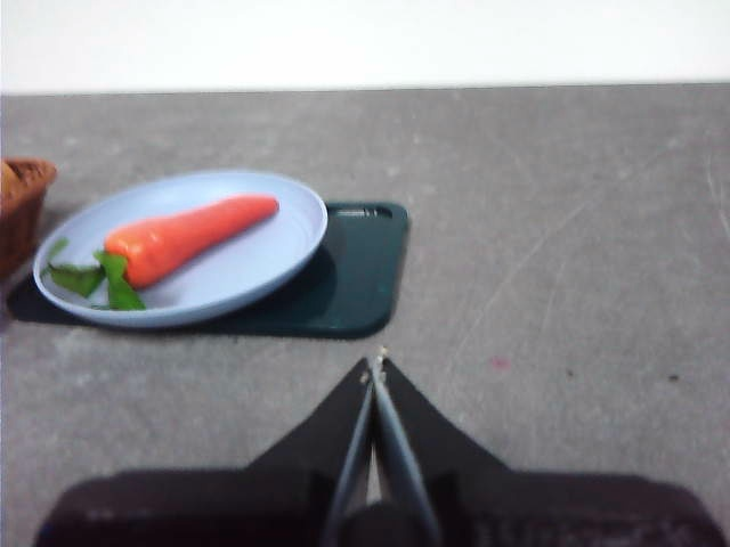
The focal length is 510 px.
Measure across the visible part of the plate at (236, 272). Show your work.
True span ~ 19.4 cm
Opposite edges: (40, 291), (325, 208)
Span in the image = sqrt((325 - 40)**2 + (291 - 208)**2) = 297 px
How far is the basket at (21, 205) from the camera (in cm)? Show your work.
True span ~ 8.6 cm
Opposite edges: (22, 263), (30, 157)
Span in the image = sqrt((30 - 22)**2 + (263 - 157)**2) = 106 px
Distance = focal length * true span / span in the image = 510 * 8.6 / 106 = 41.4 cm
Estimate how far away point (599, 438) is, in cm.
25.3
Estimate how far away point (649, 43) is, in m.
0.68
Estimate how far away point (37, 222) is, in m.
0.42
